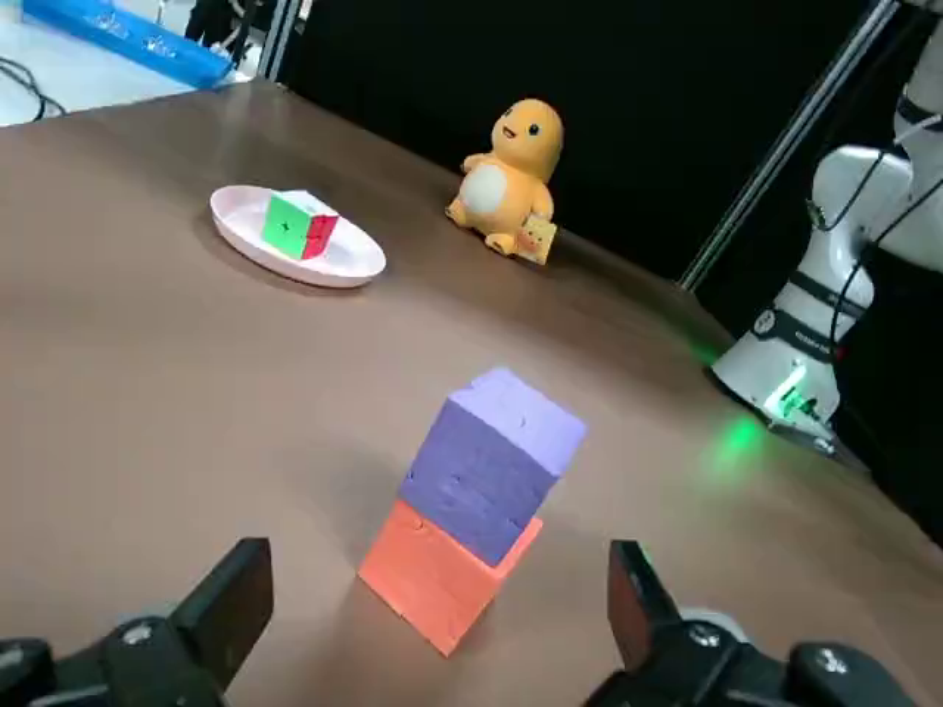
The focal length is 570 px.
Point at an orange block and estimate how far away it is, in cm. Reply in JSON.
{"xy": [435, 567], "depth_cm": 27.6}
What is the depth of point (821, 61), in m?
1.28
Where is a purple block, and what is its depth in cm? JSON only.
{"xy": [494, 449], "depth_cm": 24.8}
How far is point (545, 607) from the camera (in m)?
0.35
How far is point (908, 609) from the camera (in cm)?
56.7
